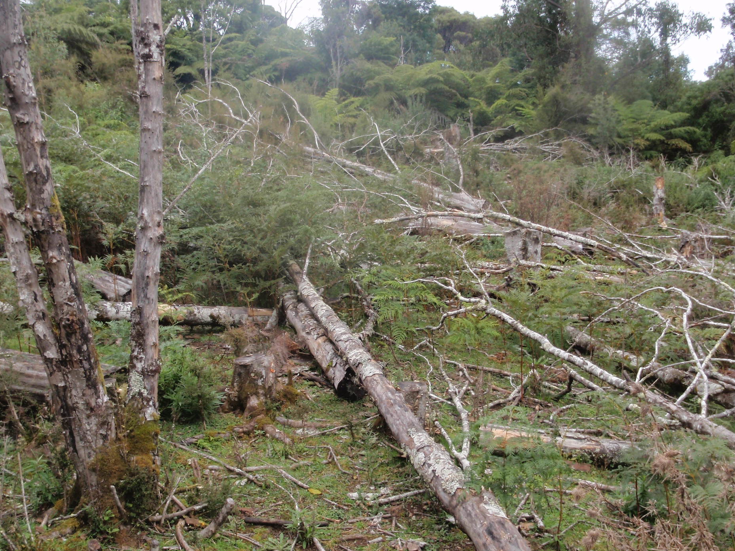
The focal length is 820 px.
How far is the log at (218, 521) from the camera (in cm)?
339.5
